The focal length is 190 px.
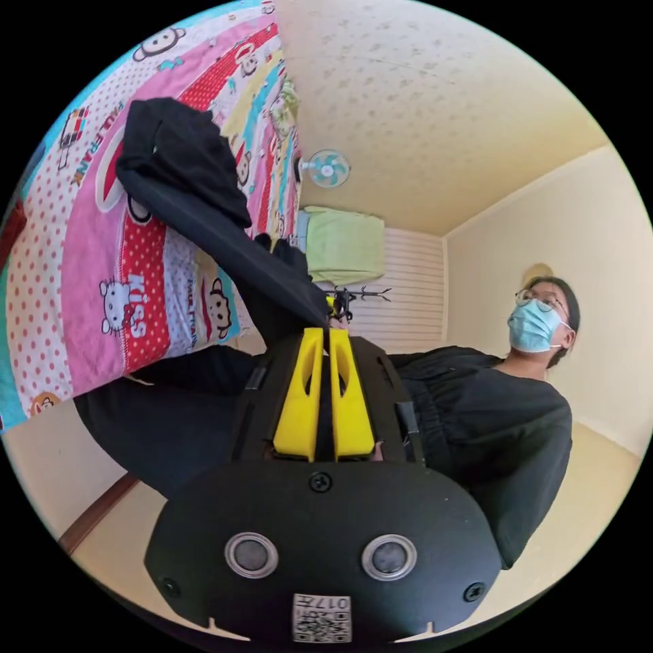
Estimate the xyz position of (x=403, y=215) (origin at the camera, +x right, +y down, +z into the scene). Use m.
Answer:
(1.064, -1.684, 2.310)

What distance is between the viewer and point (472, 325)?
7.266 ft

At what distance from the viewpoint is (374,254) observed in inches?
96.05

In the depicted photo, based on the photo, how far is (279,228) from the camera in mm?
1078

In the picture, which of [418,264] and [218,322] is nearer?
[218,322]

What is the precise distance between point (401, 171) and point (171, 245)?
213.5cm

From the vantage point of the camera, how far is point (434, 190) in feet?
5.296

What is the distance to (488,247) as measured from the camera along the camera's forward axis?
5.779 feet

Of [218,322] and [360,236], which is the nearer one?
[218,322]

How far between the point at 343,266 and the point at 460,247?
1837 millimetres

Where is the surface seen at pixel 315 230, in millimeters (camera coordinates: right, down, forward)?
(-166, -1323, 2248)

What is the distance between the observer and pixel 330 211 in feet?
7.337

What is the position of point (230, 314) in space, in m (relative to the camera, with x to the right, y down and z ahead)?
(-0.307, -0.060, 0.555)

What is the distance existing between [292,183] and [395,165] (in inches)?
41.52

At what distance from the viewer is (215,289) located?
478 millimetres

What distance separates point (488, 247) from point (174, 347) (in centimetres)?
292.3

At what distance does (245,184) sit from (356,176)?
1.635 m

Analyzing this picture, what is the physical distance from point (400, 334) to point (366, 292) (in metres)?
0.853

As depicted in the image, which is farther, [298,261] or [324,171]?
[324,171]

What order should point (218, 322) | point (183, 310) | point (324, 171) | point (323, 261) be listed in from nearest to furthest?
point (183, 310)
point (218, 322)
point (324, 171)
point (323, 261)

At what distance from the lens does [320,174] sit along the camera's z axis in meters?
1.266

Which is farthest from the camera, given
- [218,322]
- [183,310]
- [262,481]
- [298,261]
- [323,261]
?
[323,261]

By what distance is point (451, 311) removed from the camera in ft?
8.786
